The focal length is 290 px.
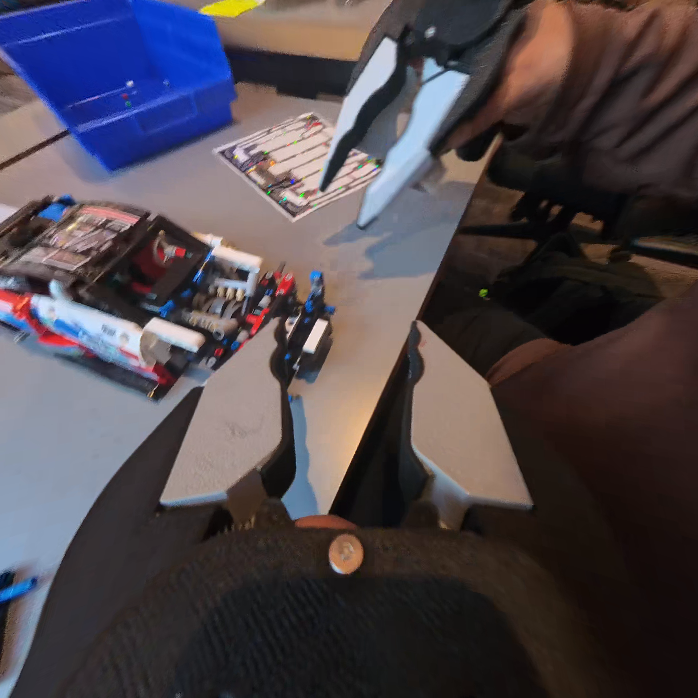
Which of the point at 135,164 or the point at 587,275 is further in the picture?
the point at 587,275

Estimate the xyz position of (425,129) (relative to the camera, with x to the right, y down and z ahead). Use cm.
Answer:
(4.8, -13.7, 18.2)

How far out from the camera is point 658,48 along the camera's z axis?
0.187 metres

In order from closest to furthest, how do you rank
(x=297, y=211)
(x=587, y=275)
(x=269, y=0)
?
(x=297, y=211)
(x=269, y=0)
(x=587, y=275)

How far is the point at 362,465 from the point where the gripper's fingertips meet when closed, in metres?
0.105

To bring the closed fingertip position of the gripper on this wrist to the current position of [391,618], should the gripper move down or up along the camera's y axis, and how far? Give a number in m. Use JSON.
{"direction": "down", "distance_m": 0.054}

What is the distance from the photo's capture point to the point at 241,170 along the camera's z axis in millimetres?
361

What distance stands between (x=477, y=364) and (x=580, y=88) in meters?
0.228

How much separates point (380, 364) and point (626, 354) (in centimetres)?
14.0

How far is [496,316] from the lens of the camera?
1.156 ft

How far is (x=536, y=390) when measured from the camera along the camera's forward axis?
0.662 ft

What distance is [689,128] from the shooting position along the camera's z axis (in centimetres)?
20.8

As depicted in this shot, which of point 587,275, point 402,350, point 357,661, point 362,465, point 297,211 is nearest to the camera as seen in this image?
point 357,661

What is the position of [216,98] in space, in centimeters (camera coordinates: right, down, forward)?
(-17.7, -33.4, 39.0)

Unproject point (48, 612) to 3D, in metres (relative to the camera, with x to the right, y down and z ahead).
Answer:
(-0.048, 0.042, 0.047)

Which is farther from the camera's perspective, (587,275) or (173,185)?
(587,275)

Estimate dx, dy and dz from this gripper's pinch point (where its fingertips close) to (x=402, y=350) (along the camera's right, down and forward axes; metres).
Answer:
(0.042, 0.016, 0.073)

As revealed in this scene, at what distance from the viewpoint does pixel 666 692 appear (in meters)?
0.099

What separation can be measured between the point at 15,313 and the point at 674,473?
1.166ft

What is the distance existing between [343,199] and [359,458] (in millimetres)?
267

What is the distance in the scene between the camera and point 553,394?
0.593ft

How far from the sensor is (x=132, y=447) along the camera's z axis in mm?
191

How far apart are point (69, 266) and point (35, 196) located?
302 millimetres

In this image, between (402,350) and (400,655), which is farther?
(402,350)

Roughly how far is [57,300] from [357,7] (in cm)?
54.3

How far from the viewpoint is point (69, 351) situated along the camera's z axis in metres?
0.211

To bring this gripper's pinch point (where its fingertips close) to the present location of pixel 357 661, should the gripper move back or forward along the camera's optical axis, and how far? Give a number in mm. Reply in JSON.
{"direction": "back", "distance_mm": 113}
